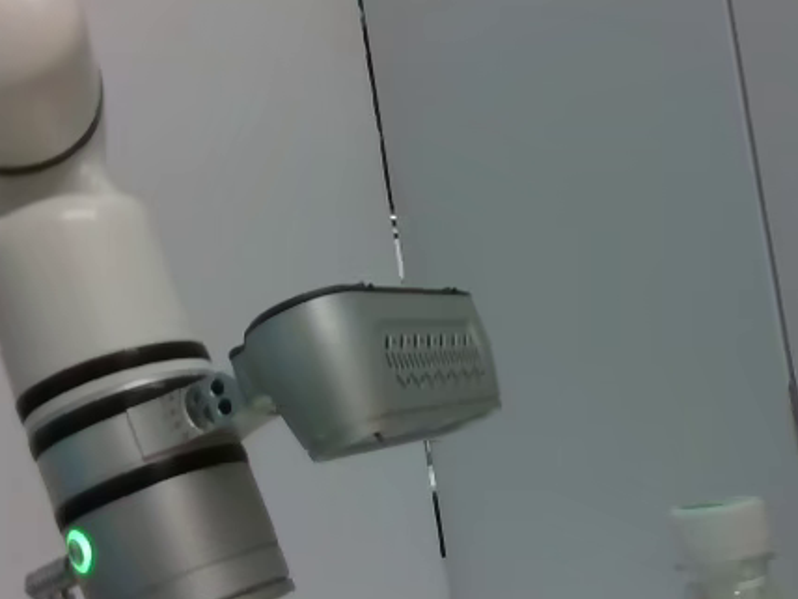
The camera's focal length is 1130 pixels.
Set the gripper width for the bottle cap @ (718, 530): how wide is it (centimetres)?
2 cm
